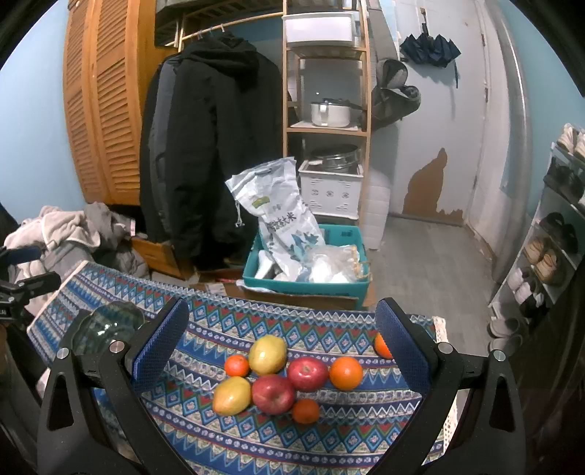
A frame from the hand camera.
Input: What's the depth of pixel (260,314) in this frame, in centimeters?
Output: ~47.0 cm
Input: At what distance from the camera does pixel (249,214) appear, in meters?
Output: ~0.666 m
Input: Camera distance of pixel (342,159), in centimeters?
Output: ~80.6 cm
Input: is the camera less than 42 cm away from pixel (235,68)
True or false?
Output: false
